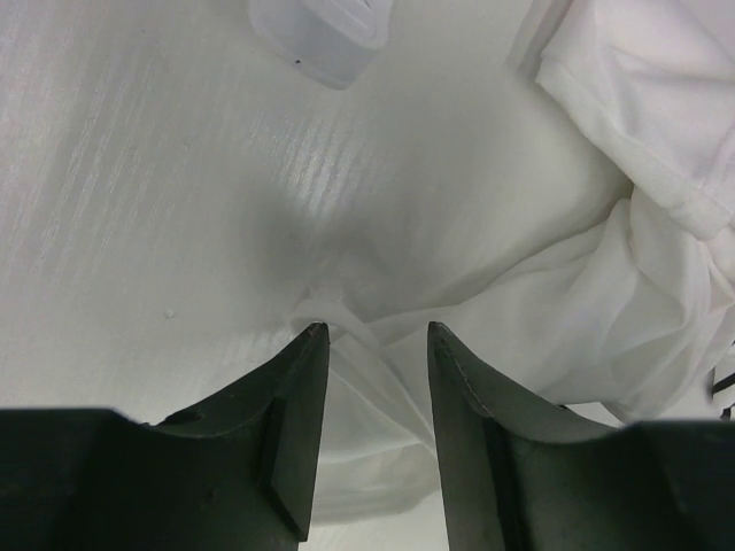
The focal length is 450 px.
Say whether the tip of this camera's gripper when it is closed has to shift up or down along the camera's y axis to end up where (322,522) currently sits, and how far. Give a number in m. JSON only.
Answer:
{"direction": "down", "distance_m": 0.073}

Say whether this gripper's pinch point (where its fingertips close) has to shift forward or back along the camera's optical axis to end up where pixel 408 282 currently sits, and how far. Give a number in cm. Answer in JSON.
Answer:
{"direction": "forward", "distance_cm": 1.9}

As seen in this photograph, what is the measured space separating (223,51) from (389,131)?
0.174ft

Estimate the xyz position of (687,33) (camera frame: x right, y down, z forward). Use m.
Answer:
(0.110, -0.085, 0.155)

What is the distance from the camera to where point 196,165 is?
0.122 metres

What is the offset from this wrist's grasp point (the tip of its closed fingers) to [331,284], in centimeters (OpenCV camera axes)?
(-1.5, -1.6, 0.5)

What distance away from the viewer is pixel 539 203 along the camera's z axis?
0.592 ft

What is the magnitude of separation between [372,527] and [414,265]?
0.138m

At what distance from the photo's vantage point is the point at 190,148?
0.391 ft

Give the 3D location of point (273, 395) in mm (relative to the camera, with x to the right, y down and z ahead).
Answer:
(-19, 23, 85)

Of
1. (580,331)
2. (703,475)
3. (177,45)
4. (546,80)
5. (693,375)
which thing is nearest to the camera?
(703,475)

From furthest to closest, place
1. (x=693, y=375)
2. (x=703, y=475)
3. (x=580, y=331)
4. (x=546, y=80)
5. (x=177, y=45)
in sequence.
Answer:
(x=693, y=375) > (x=580, y=331) > (x=546, y=80) > (x=177, y=45) > (x=703, y=475)

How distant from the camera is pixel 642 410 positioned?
19.5 cm

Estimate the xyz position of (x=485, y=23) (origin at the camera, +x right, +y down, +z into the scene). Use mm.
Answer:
(35, -80, 140)

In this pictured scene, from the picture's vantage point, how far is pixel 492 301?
17.4 centimetres

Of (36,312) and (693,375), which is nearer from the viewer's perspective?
(36,312)

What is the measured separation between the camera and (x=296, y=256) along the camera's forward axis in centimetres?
14.5

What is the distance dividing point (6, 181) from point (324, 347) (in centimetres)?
8.9

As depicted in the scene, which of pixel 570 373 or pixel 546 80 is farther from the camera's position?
pixel 570 373

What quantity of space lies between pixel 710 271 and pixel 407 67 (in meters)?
0.151

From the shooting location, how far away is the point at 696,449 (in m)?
0.032

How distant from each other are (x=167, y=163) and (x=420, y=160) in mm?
78

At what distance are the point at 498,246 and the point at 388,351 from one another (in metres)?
0.062

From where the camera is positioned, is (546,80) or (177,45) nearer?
(177,45)

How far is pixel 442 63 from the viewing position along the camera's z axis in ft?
0.459

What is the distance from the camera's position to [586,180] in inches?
7.35

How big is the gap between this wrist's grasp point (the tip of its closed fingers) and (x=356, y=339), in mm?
10
